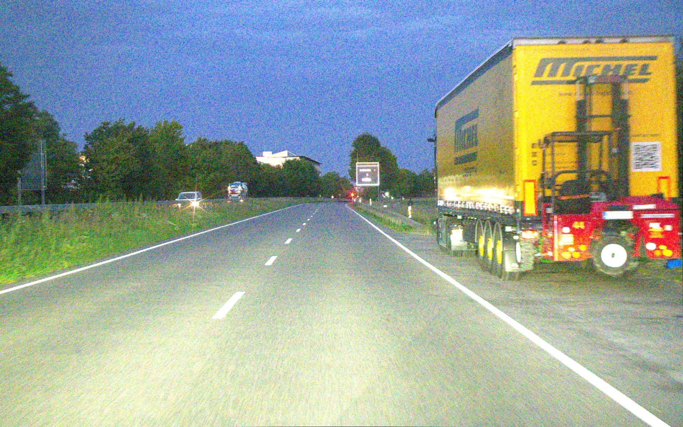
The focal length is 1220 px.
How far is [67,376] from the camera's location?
9952 millimetres

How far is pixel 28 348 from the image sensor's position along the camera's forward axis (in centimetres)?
1161

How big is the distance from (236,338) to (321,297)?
5.35 m

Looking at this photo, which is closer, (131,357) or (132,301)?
(131,357)

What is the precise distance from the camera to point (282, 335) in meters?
13.1

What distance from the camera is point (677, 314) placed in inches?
606

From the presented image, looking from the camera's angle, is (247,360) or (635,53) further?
(635,53)

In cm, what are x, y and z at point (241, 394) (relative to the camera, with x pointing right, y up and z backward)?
(-74, -139, -925)

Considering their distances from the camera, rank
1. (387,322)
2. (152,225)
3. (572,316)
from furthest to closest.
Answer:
1. (152,225)
2. (572,316)
3. (387,322)

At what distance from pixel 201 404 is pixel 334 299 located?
8.86 m

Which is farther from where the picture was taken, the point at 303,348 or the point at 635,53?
the point at 635,53

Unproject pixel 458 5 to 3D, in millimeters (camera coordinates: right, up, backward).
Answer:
(1890, 3197, -19314)

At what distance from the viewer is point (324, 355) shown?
11433 millimetres

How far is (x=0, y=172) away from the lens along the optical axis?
7692cm

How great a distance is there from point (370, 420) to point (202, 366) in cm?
273

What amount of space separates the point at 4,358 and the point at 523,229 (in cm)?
1128

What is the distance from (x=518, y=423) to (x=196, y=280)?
44.3 feet

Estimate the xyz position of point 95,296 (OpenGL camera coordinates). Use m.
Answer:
(-3.53, -1.26, -17.63)

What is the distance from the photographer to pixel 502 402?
9038mm

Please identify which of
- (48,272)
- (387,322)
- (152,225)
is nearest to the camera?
(387,322)

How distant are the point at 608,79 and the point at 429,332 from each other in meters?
6.80

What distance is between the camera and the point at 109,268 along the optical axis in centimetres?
2405

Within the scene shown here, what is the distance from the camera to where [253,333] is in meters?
13.1
